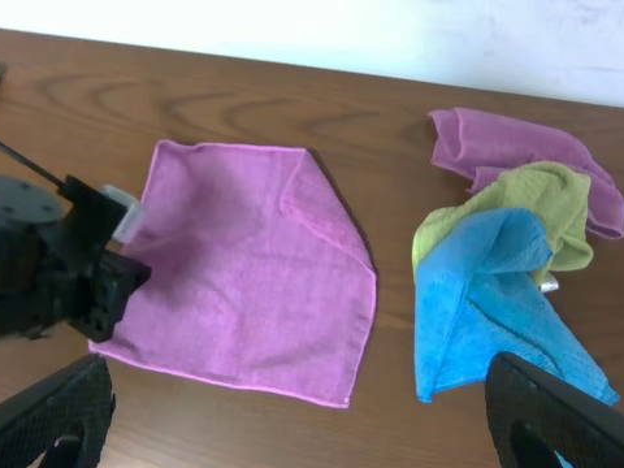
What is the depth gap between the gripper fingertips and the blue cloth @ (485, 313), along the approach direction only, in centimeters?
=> 27.8
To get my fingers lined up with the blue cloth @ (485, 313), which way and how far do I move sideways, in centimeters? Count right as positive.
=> +19.1
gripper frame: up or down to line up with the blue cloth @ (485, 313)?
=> down
